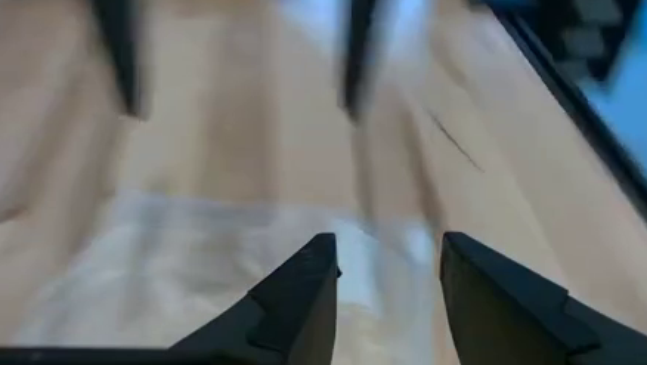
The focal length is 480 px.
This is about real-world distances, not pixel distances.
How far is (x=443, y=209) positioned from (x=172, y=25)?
27.5cm

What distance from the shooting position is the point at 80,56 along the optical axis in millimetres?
365

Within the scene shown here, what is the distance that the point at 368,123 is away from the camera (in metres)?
0.306

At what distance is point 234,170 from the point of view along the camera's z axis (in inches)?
10.99

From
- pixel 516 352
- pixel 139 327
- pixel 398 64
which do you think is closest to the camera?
pixel 516 352

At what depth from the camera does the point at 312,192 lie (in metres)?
0.266

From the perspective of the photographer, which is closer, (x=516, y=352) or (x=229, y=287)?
(x=516, y=352)

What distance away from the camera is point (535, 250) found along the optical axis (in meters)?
0.240

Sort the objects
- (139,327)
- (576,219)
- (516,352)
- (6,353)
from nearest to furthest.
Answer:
(6,353), (516,352), (139,327), (576,219)

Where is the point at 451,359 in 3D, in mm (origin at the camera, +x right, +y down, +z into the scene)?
(57, 78, 211)

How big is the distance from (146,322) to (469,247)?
17.4 centimetres

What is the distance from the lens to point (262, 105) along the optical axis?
320mm

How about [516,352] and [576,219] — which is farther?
[576,219]

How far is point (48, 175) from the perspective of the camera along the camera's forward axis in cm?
28.0

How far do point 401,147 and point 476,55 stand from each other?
0.402 feet

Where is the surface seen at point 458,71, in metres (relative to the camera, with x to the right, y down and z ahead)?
(0.098, -0.081, 0.343)

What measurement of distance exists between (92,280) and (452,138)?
215 millimetres

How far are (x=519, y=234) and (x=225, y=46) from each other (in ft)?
0.839

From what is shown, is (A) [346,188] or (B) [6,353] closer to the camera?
(B) [6,353]

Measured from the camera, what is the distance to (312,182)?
0.891 feet

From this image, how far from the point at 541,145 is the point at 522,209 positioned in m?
0.056

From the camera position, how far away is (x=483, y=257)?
85 mm

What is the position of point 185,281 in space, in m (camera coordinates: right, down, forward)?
(-0.066, 0.047, 0.231)
